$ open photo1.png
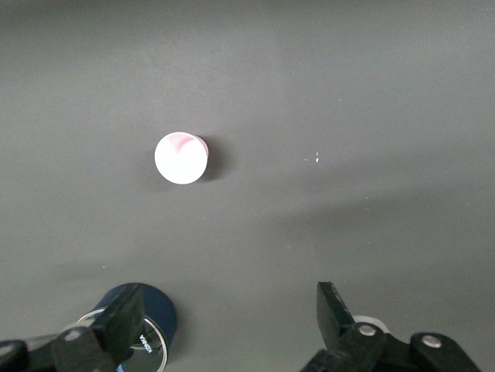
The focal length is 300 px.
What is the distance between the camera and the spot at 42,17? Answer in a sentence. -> I'd say 0.473 m.
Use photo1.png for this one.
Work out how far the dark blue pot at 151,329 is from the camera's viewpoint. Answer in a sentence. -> It's 0.503 m away.
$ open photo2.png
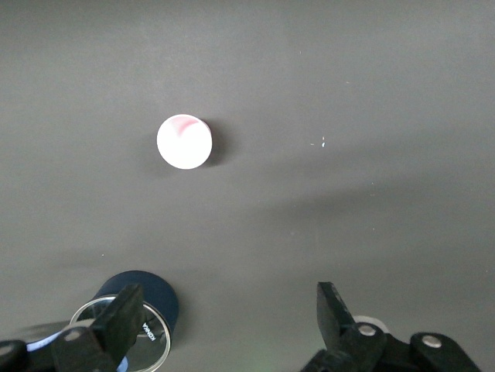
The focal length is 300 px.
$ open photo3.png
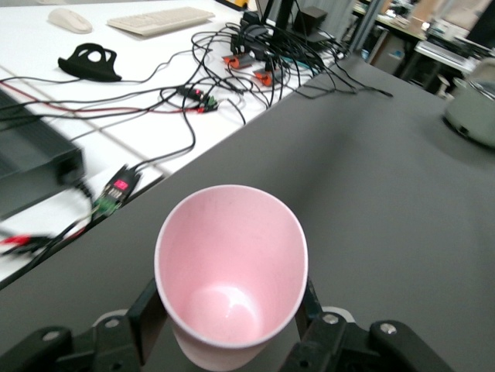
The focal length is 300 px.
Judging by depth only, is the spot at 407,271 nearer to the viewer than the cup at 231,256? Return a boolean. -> false
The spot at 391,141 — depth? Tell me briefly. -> Roughly 0.807 m.
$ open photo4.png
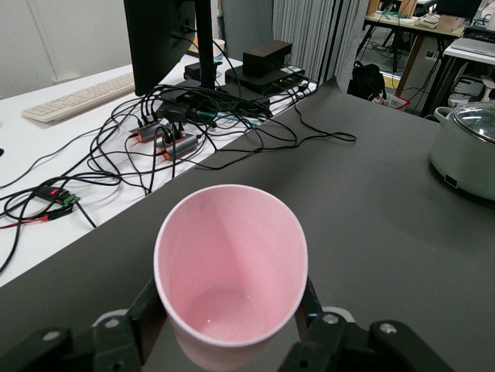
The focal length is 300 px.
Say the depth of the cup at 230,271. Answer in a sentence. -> It's roughly 0.192 m from the lens.
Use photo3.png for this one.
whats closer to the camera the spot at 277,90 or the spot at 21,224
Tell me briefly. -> The spot at 21,224.
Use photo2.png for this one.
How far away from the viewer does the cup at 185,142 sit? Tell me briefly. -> 0.463 m or so.
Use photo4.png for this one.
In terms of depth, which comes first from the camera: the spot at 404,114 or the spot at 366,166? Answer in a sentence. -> It looks like the spot at 366,166 is nearer.
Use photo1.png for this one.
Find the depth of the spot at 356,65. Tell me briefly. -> Roughly 0.477 m.
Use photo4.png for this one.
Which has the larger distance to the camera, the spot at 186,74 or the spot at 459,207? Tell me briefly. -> The spot at 186,74.
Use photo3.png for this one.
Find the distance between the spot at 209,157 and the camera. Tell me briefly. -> Maybe 0.548 m.
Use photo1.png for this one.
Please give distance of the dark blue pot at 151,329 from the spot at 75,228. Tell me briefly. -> Around 0.235 m.
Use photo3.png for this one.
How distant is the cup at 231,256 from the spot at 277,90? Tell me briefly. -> Somewhere around 0.742 m.
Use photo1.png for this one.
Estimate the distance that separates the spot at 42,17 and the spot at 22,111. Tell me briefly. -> About 0.157 m.
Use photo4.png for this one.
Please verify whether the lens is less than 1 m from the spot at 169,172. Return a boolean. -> true
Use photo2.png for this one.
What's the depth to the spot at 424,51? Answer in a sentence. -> Its depth is about 0.460 m.
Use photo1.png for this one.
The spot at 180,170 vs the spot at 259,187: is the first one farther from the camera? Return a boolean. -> false
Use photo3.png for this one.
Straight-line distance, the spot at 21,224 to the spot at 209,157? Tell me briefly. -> Approximately 0.295 m.
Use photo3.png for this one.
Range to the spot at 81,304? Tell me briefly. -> Estimated at 0.312 m.
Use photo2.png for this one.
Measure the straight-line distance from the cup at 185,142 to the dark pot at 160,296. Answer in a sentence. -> I'd say 0.280 m.
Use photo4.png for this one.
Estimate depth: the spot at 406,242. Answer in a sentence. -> It's roughly 0.569 m from the lens.
